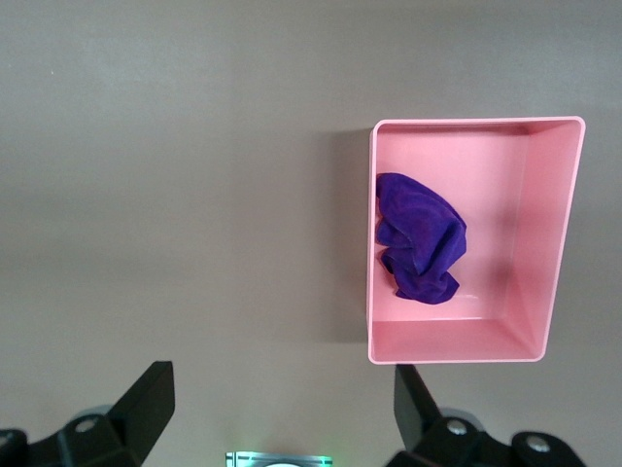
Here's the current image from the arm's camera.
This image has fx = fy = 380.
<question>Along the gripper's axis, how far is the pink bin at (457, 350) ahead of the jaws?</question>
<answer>Around 35.5 centimeters to go.</answer>
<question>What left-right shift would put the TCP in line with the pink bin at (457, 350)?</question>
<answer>About 22.0 centimeters to the right, I think.</answer>
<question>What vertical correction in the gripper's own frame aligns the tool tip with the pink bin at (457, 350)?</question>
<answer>Move the gripper 14.8 centimeters down.</answer>
